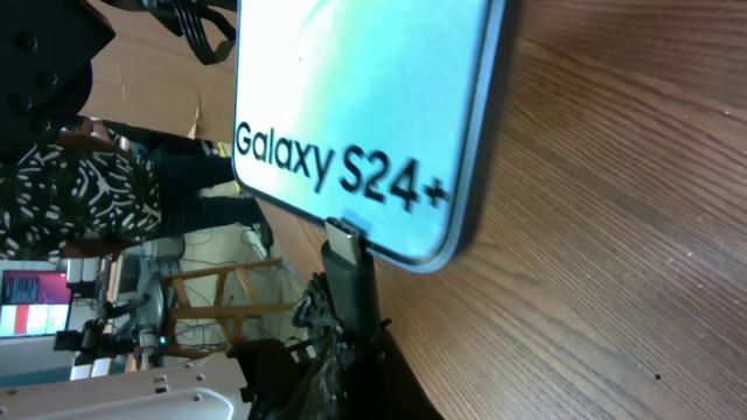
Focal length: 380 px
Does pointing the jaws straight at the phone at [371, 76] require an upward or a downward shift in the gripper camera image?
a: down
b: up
b
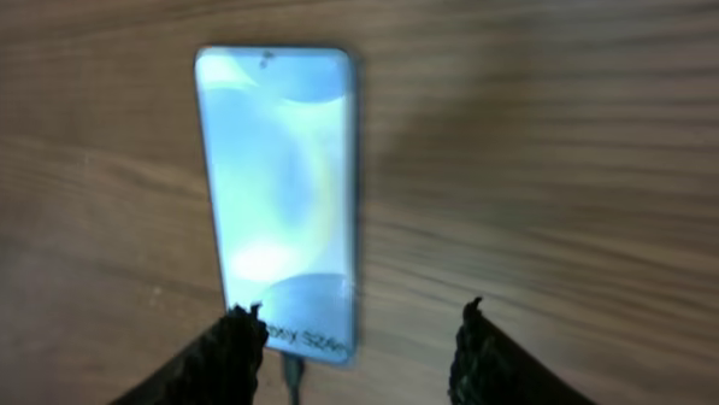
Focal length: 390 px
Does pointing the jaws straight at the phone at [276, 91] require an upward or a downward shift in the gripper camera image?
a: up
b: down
a
